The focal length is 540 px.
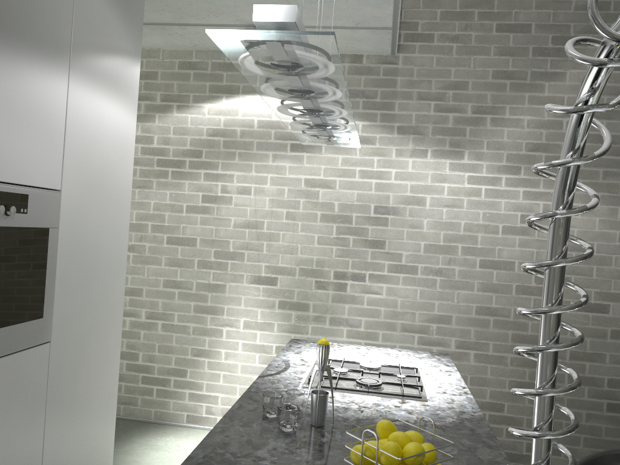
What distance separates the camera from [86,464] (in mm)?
2883

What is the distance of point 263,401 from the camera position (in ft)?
5.95

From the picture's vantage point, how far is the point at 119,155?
3.00 metres

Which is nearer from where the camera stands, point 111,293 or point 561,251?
point 561,251

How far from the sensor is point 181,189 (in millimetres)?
4287

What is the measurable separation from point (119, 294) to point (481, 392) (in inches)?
104

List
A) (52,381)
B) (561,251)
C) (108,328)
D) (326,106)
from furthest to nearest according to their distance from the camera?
(108,328) > (52,381) > (326,106) > (561,251)

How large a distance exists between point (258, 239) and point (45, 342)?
1968 mm

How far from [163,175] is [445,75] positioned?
2318mm

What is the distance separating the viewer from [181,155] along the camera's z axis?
429 centimetres

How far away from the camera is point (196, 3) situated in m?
3.40

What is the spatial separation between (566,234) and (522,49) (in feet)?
13.7

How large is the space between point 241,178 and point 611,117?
2.76 metres

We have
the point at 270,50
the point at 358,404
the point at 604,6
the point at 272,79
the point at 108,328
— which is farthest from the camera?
the point at 604,6

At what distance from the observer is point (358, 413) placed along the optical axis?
190 centimetres

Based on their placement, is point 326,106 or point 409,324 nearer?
point 326,106

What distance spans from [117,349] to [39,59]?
1666 mm

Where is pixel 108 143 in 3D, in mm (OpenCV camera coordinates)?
(-1080, -477, 2871)

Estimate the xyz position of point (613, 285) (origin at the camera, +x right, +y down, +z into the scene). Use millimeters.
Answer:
(2180, 380, 3855)

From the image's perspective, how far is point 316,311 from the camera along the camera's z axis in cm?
414

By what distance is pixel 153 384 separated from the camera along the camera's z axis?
14.1 feet

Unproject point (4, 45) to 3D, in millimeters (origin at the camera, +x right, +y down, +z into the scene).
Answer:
(-1171, -718, 2059)

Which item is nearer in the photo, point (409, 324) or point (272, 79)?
point (272, 79)
